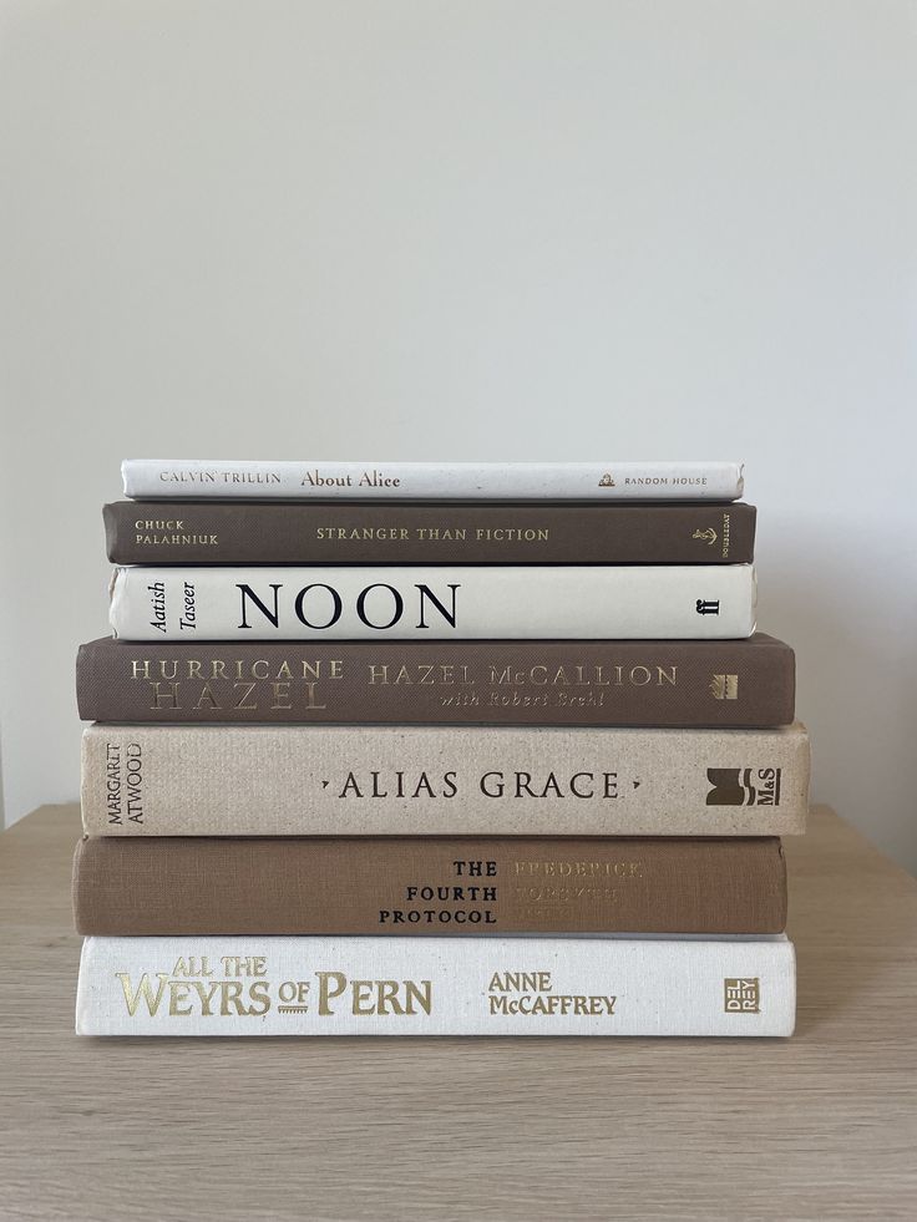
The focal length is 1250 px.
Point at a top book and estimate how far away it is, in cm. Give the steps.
Position in the image: (430, 478)
Opposite edges: (121, 473), (739, 483)
Span in pixels = √((739 - 121)² + (483 - 473)²) = 618 px
Physical span ≈ 21.1 cm
Depth = focal length × physical span / span in pixels = 1250 × 21.1 / 618 = 42.7 cm
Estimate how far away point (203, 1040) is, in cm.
41.1
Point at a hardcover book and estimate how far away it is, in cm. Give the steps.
Position in the image: (441, 784)
Opposite edges: (82, 779), (805, 784)
Span in pixels = √((805 - 82)² + (784 - 779)²) = 723 px
Physical span ≈ 23.8 cm
Depth = focal length × physical span / span in pixels = 1250 × 23.8 / 723 = 41.1 cm
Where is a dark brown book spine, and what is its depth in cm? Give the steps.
Position in the image: (440, 683)
Opposite edges: (76, 678), (794, 683)
Span in pixels = √((794 - 76)² + (683 - 678)²) = 718 px
Physical span ≈ 23.7 cm
Depth = focal length × physical span / span in pixels = 1250 × 23.7 / 718 = 41.3 cm
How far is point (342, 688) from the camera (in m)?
0.412
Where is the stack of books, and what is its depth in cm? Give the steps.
Position in the image: (437, 754)
Opposite edges: (84, 754), (806, 759)
Span in pixels = √((806 - 84)² + (759 - 754)²) = 722 px
Physical span ≈ 23.9 cm
Depth = focal length × physical span / span in pixels = 1250 × 23.9 / 722 = 41.4 cm
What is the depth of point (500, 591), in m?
0.419
